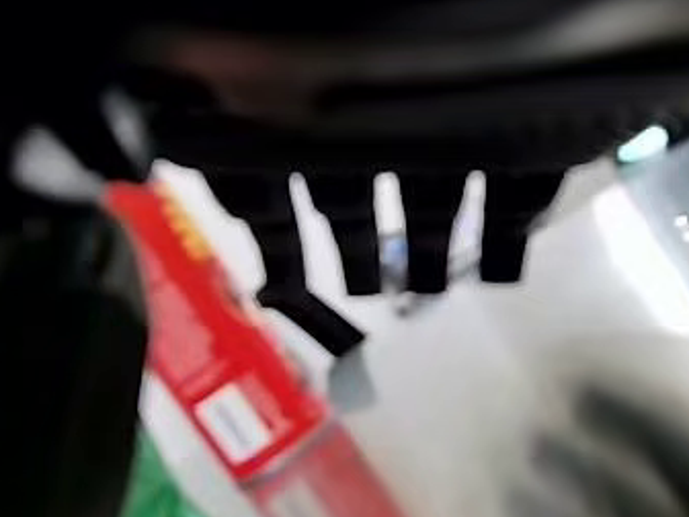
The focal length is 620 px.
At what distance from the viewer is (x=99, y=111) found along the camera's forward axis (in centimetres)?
6.6

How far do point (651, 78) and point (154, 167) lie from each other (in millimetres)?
54

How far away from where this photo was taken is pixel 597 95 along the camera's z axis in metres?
0.059

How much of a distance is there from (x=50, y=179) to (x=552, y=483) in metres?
0.104

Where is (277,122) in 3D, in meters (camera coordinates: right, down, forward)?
(-0.007, -0.014, 0.066)

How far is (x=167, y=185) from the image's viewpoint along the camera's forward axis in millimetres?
322

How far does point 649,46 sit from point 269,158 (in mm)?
41

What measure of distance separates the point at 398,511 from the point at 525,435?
30mm

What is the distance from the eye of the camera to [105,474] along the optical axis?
0.073 m

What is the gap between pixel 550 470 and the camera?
0.400 feet

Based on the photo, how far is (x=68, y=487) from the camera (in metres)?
0.068

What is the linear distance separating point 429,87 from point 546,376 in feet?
0.344

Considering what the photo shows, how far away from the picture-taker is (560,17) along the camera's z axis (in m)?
0.052

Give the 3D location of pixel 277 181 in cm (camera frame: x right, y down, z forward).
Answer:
(-1.0, -1.1, 9.7)

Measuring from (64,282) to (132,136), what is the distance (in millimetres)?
17

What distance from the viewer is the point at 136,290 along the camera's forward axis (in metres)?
0.076

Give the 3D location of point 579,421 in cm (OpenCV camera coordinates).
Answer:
(4.7, 3.3, 11.7)

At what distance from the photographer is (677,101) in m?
0.059
